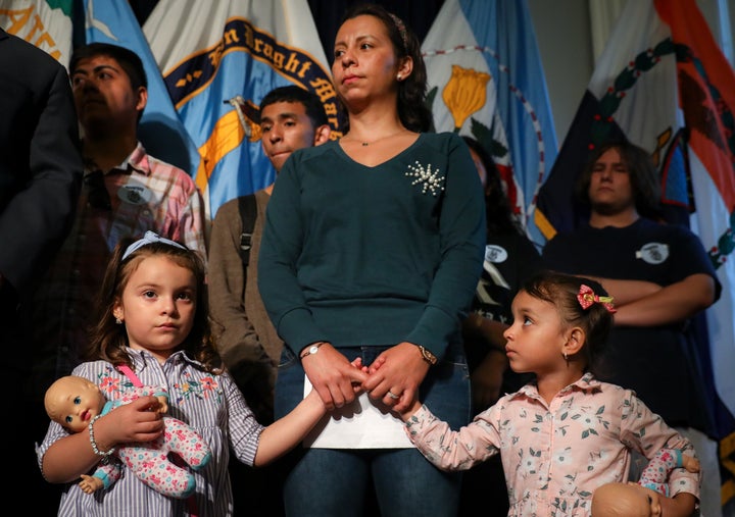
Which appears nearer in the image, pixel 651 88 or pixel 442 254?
pixel 442 254

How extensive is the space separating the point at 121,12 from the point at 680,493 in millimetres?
2947

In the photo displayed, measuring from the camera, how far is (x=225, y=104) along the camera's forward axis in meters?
3.81

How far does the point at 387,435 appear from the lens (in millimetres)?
2014

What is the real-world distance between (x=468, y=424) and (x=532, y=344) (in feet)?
0.98

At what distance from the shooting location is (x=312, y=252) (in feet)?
7.18

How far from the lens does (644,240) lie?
3.55m

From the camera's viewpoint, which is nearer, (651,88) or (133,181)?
(133,181)

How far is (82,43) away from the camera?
12.1 ft

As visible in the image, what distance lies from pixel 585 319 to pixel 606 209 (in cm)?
157

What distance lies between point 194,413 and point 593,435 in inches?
39.8

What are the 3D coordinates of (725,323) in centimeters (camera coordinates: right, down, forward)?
(169, 31, 398)

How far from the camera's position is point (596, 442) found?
2135 mm

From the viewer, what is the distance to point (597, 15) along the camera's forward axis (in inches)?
191

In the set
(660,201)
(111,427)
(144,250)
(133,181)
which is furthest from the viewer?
(660,201)

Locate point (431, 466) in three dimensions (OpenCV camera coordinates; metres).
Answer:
(0.15, 0.50, 2.02)

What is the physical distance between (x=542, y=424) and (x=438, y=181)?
0.69 meters

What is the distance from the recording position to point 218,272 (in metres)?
2.96

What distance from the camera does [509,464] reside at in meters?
2.21

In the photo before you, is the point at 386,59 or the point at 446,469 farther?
the point at 386,59

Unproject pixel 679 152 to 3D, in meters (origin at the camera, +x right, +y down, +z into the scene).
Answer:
(1.55, -0.53, 4.19)

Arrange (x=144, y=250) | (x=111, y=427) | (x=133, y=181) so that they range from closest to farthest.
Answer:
(x=111, y=427), (x=144, y=250), (x=133, y=181)

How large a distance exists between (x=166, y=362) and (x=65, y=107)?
76 cm
